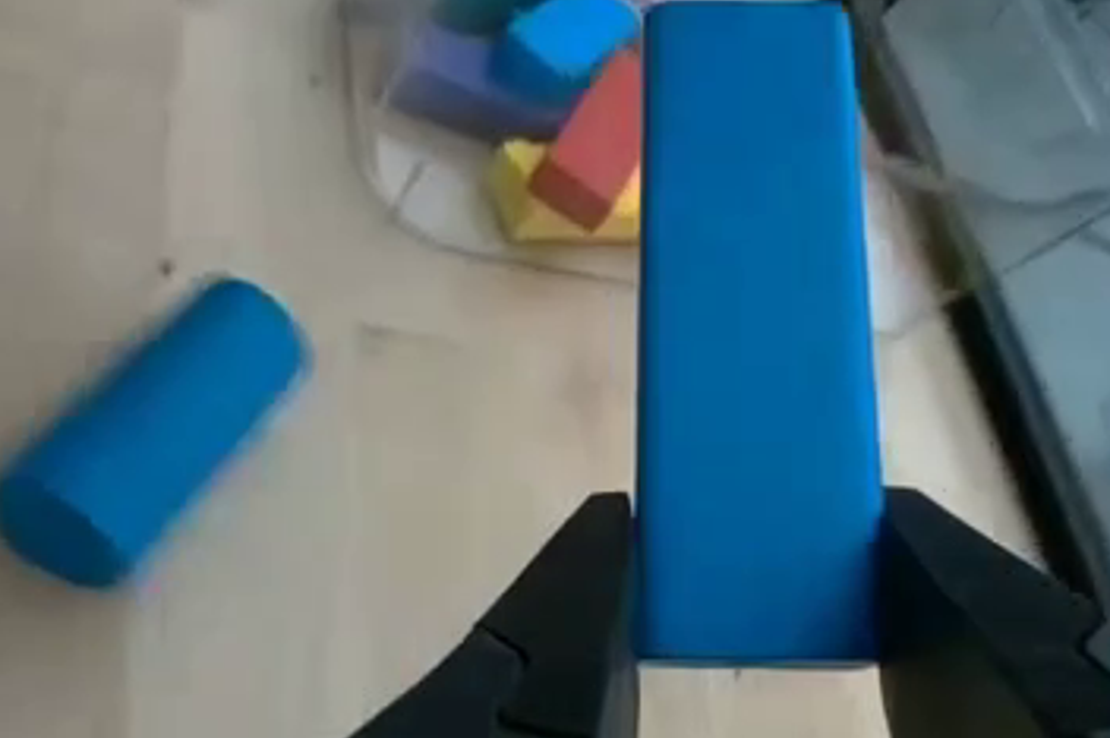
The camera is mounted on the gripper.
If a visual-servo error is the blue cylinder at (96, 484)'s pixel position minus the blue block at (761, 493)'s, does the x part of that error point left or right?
left
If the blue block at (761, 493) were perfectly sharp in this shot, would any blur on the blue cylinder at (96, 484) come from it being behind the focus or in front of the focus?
behind the focus
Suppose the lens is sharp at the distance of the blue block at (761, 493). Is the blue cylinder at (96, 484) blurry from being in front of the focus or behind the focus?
behind the focus
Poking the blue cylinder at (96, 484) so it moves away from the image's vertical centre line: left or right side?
right
